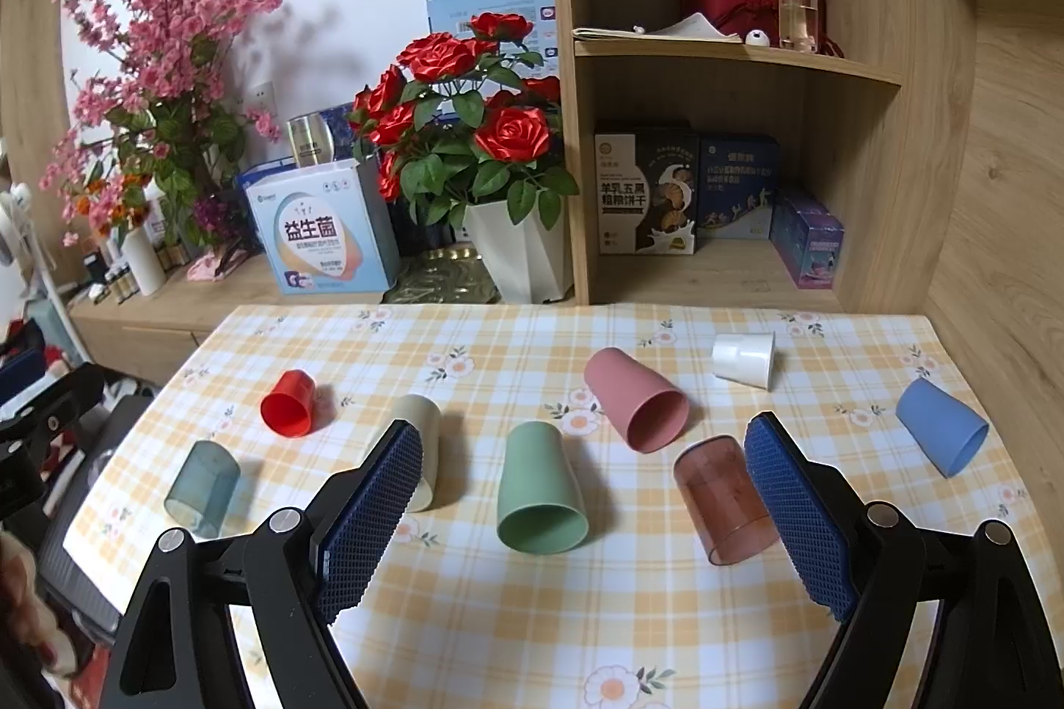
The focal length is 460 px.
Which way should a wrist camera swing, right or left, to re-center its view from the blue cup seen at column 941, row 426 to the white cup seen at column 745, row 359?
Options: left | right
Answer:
left
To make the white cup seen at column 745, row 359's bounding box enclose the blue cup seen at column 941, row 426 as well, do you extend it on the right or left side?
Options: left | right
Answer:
right
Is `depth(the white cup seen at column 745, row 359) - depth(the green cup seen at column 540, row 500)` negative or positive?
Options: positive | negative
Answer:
positive
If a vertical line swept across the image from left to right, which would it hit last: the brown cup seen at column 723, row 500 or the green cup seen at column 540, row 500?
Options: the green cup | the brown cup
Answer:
the brown cup
